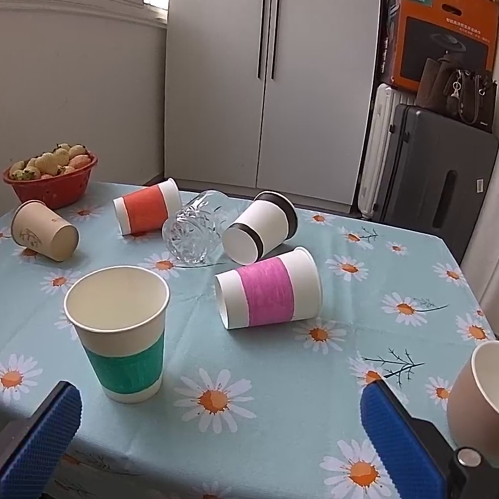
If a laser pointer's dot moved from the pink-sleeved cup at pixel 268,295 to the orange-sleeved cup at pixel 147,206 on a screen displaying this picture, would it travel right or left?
left
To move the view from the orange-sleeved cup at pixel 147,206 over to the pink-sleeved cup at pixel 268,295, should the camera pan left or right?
right
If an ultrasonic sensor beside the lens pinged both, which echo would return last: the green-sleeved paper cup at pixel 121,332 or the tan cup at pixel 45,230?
the tan cup
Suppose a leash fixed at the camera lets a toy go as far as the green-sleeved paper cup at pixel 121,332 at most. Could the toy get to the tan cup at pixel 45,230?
no
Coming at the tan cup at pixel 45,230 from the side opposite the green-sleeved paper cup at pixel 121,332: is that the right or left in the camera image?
left
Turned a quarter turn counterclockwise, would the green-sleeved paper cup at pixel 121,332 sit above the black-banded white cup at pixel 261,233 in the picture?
no
